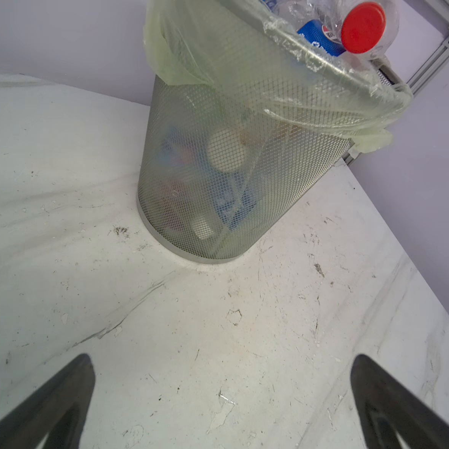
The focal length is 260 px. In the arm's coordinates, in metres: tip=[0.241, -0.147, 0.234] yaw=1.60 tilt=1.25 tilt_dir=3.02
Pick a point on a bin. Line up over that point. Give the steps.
Bin: at (263, 108)
Going straight down, the gripper lands at: (128, 436)
Error right in the picture ≈ 0.018 m
Error up in the picture ≈ 0.165 m
Picture right, in the arm's axes = (cos(yaw), sin(yaw)) = (cos(1.60), sin(1.60)) = (-0.029, 1.000)
Picture up, in the arm's axes = (-sin(yaw), cos(yaw)) = (-1.000, -0.029)
Move = error right × picture right + error up × picture up = 0.018 × (-0.029, 1.000) + 0.165 × (-1.000, -0.029) = (-0.166, 0.013) m
Target = tip + move = (0.241, -0.147) + (-0.166, 0.013) = (0.075, -0.134) m
Length of the move = √((-0.166)² + 0.013²) = 0.167 m
Lined up before moving (within 0.02 m)? 0.167 ≥ 0.02, so no
